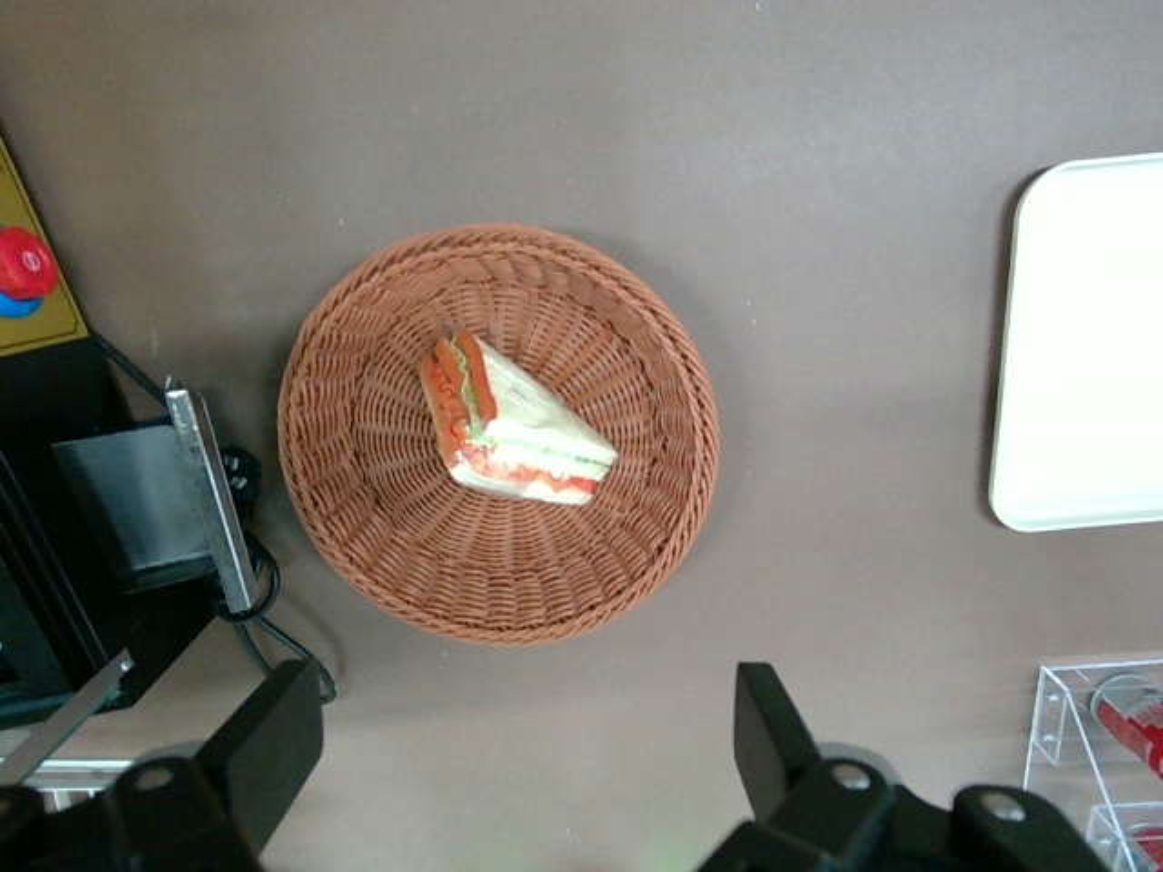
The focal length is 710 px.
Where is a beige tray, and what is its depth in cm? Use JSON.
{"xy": [1082, 364], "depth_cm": 50.7}
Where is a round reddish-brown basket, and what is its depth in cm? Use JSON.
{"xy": [364, 527], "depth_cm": 51.6}
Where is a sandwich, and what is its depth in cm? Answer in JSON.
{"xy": [509, 427], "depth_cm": 39.1}
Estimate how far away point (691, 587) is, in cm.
56.4
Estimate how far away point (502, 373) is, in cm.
43.4
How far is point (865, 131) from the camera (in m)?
0.46
